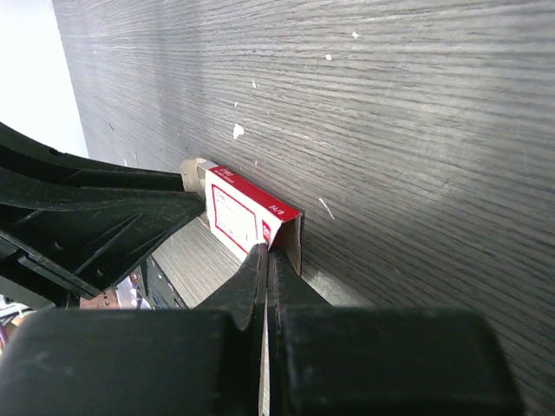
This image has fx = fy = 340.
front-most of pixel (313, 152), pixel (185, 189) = pixel (313, 152)
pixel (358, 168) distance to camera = 10.7 centimetres
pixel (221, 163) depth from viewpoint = 18.7 centimetres
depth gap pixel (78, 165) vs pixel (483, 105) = 11.7 centimetres
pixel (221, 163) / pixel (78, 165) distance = 8.1 centimetres
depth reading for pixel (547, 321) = 7.4 centimetres
